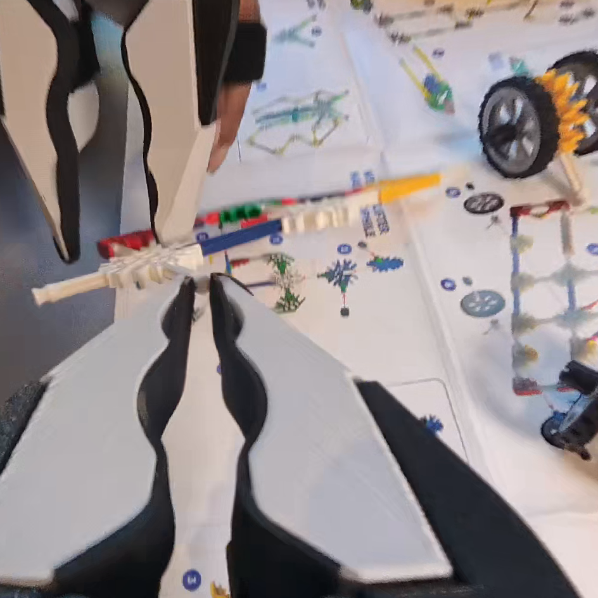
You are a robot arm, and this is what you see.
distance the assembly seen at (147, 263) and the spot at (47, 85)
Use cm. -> Approx. 7.5 cm.
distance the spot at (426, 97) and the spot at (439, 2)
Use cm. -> Approx. 9.2 cm.
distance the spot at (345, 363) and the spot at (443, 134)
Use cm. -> Approx. 14.5 cm.
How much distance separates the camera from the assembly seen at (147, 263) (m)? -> Approx. 0.188 m.
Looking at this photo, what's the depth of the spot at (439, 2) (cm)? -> Approx. 36.0 cm.
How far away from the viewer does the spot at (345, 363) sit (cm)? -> Approx. 22.1 cm.
